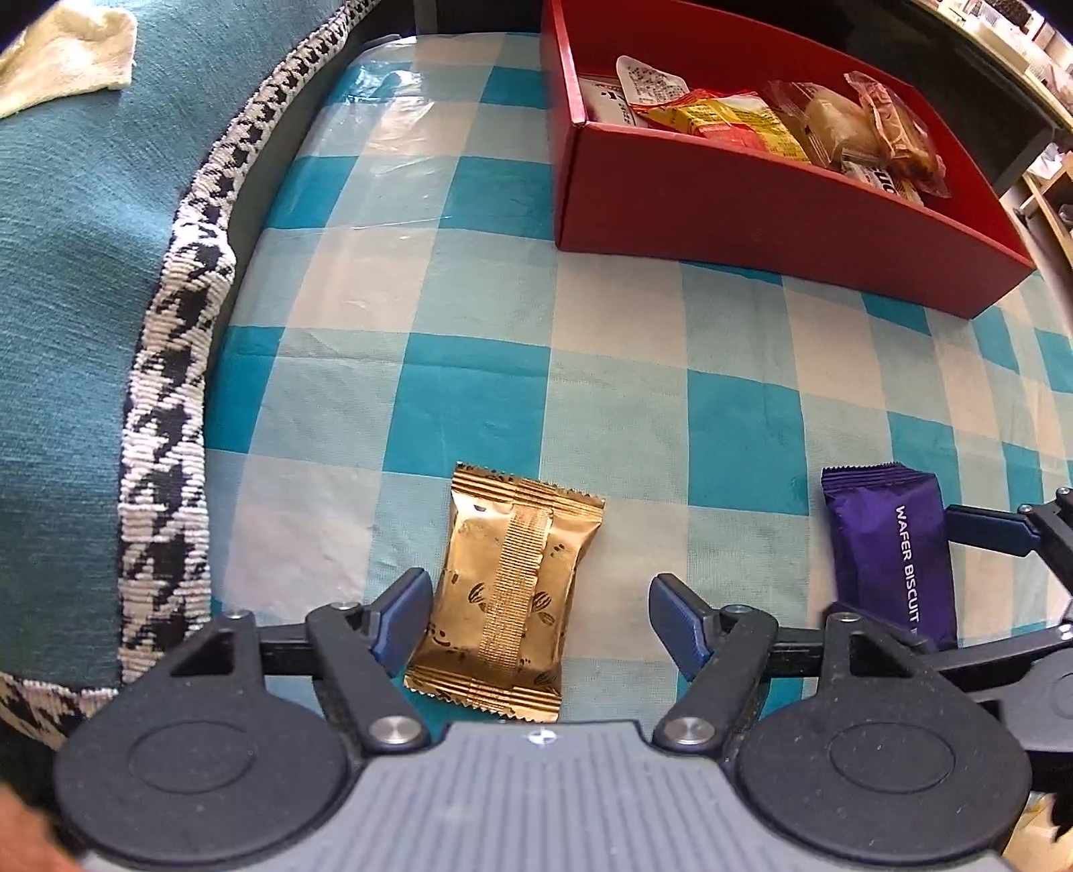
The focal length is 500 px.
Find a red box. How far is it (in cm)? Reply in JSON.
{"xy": [738, 222], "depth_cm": 17.5}
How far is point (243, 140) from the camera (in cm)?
13.9
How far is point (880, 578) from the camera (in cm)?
15.7
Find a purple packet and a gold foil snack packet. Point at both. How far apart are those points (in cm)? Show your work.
Purple packet: at (892, 549), depth ≈ 15.8 cm
Gold foil snack packet: at (512, 596), depth ≈ 14.9 cm
Difference across the image ≈ 14.5 cm
Depth difference = 15.8 − 14.9 = 0.9 cm
Total distance = √(difference across the image² + depth difference²) = √(14.5² + 0.9²) = 14.5 cm
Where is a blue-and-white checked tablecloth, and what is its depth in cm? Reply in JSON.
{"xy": [469, 335], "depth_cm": 18.5}
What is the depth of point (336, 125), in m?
0.218
